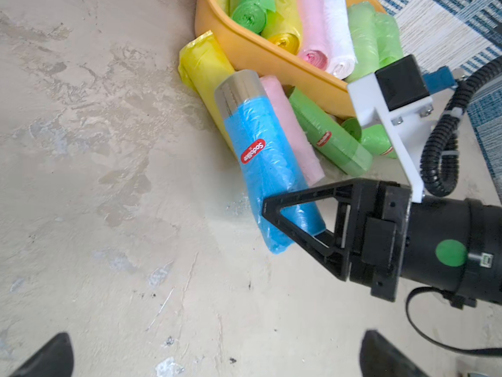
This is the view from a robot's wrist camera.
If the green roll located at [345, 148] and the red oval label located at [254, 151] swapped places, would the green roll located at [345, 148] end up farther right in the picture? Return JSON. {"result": "no"}
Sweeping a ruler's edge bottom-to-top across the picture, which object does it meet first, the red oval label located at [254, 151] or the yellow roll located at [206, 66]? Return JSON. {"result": "the red oval label"}
